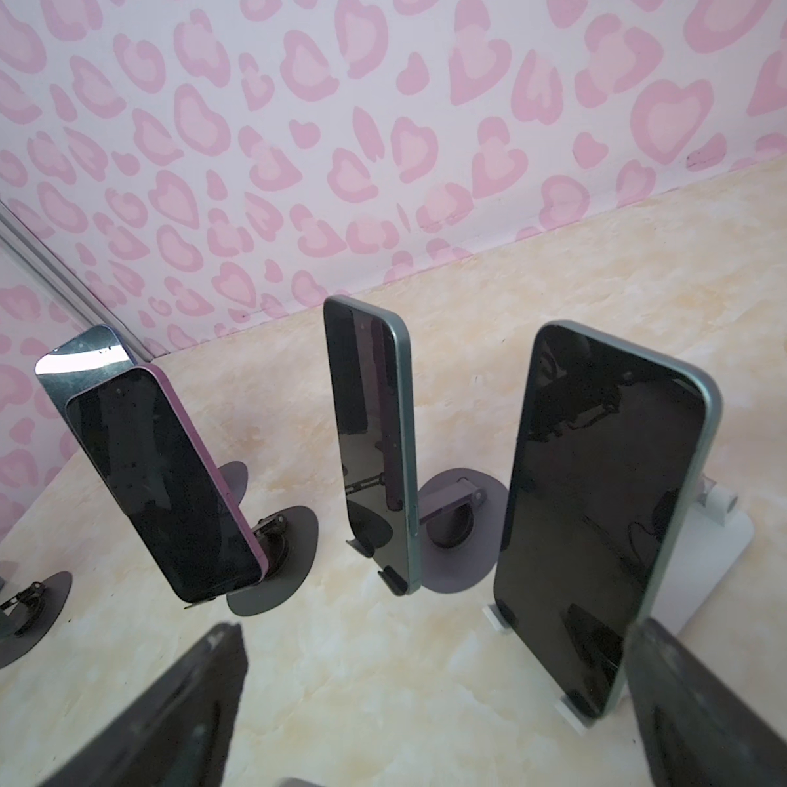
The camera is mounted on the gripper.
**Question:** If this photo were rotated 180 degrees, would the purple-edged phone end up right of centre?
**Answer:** yes

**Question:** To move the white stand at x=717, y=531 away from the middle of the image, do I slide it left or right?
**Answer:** right

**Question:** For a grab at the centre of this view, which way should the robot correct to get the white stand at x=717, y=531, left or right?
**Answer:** right

